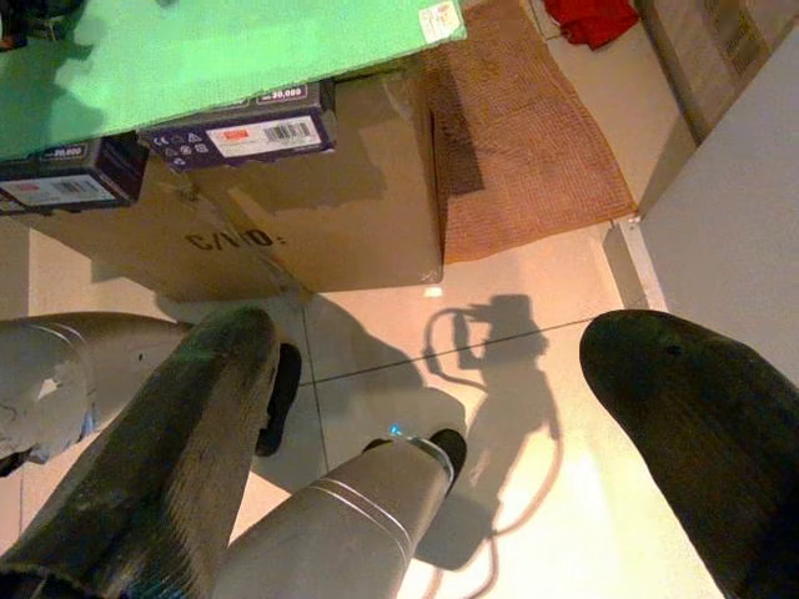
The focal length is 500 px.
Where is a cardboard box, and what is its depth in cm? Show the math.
Pixel: (290, 121)
Edges: (152, 148), (333, 114)
Size in the image = sqrt((333 - 152)**2 + (148 - 114)**2) = 184 px
Real size ~ 13.5 cm
Distance from the camera = focal length * real size / size in the image = 500 * 13.5 / 184 = 36.7 cm
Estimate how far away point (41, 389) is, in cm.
30.5
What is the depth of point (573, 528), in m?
0.710
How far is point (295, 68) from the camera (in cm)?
33.7
